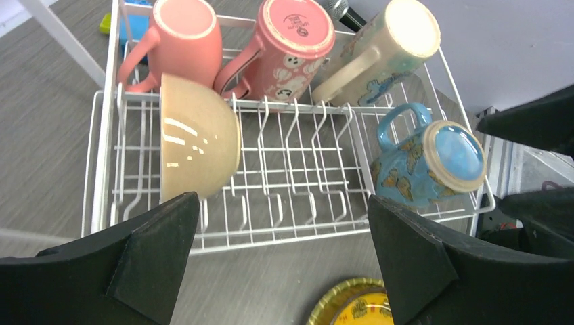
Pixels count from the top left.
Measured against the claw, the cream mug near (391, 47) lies right.
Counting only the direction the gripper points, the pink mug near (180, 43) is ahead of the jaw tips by 178 mm.
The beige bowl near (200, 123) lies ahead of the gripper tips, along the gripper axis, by 82 mm.
